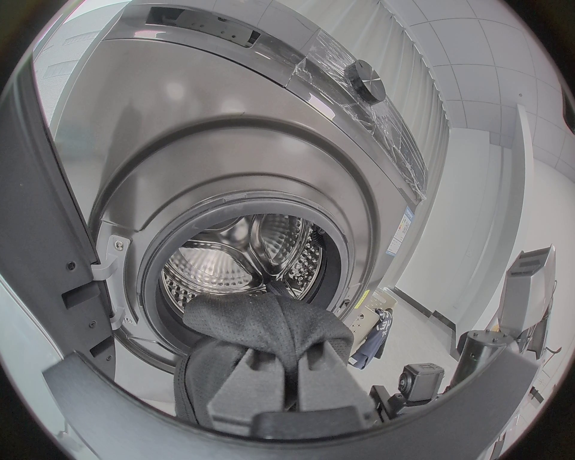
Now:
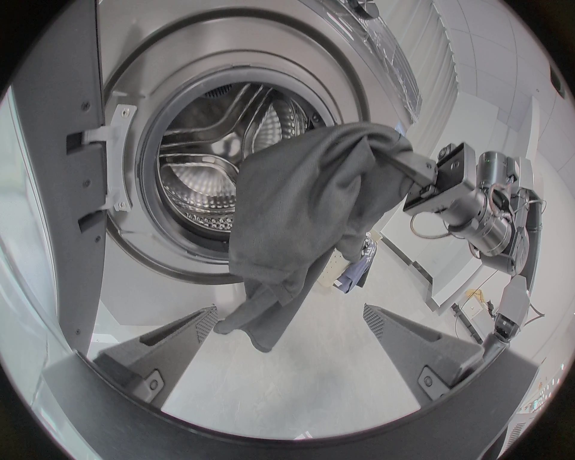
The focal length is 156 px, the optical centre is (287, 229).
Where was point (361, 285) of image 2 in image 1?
[379, 356]
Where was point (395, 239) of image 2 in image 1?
[411, 291]
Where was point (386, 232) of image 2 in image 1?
[402, 285]
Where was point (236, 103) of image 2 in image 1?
hidden
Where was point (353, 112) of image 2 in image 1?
[361, 214]
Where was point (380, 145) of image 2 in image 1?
moved
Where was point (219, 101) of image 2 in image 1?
hidden
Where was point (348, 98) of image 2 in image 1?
[355, 202]
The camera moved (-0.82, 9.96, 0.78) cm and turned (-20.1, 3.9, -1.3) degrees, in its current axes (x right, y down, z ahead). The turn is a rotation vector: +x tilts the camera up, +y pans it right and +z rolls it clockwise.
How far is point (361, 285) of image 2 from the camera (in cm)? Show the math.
Match in image 1: (379, 356)
Lens distortion: too large to triangulate
Estimated depth: about 81.3 cm
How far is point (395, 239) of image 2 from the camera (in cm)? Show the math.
Match in image 1: (411, 291)
Lens distortion: too large to triangulate
Estimated depth: about 201.5 cm
